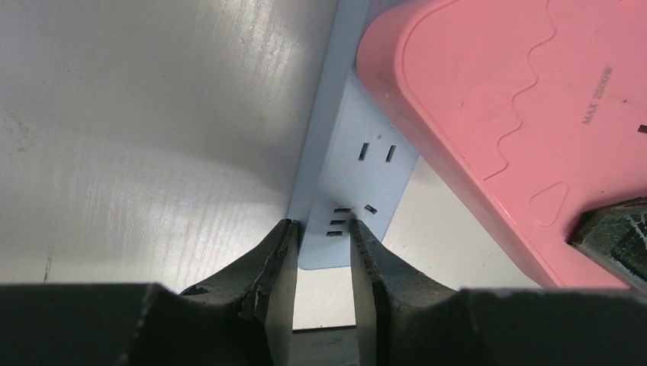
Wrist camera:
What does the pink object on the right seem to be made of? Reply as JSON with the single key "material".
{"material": "plastic"}
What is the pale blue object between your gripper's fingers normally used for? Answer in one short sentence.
It is normally used to supply mains electricity to several plugged-in devices.
Does the spot at (519, 113) fall at a range of less than 140 mm from the camera? (yes/no)
yes
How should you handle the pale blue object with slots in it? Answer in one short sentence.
Grip it firmly by its sides and keep anything metal or wet away from the slots.
From this vantage point, how far off is the point at (561, 111) (millimeters)?
105
